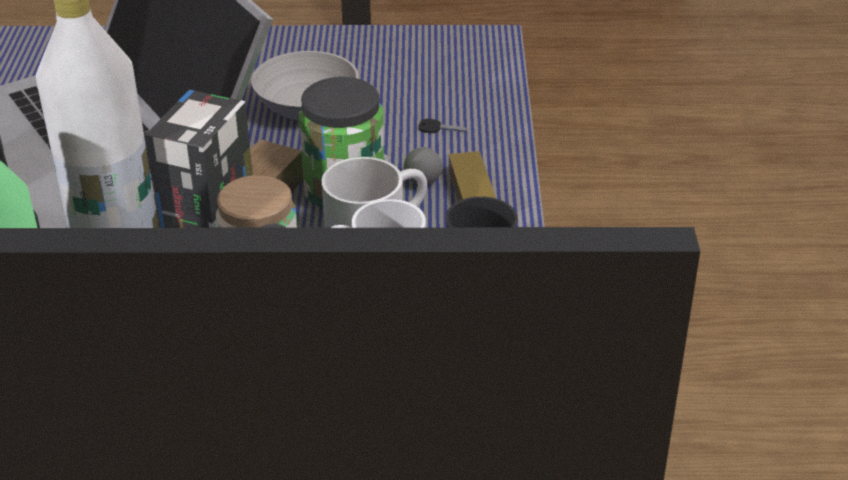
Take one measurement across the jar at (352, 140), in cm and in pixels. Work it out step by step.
Physical span ≈ 8.8 cm
Edge pixels: (301, 144), (383, 138)
Span in pixels = √((383 − 301)² + (144 − 138)²) = 82 px
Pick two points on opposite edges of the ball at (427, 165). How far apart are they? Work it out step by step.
Physical span ≈ 4.2 cm
Edge pixels: (408, 153), (440, 173)
Span in pixels = √((440 − 408)² + (173 − 153)²) = 38 px
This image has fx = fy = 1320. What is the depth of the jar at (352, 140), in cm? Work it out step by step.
Depth = focal length × physical span / span in pixels = 1320 × 8.8 / 82 = 141.7 cm
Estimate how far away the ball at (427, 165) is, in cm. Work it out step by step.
Depth = focal length × physical span / span in pixels = 1320 × 4.2 / 38 = 145.9 cm
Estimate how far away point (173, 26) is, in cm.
154.2
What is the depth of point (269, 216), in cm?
122.1
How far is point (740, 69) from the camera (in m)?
3.29
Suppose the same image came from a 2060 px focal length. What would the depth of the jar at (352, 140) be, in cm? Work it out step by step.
Depth = focal length × physical span / span in pixels = 2060 × 8.8 / 82 = 221.1 cm
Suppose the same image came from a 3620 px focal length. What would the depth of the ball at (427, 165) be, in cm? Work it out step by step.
Depth = focal length × physical span / span in pixels = 3620 × 4.2 / 38 = 400.1 cm
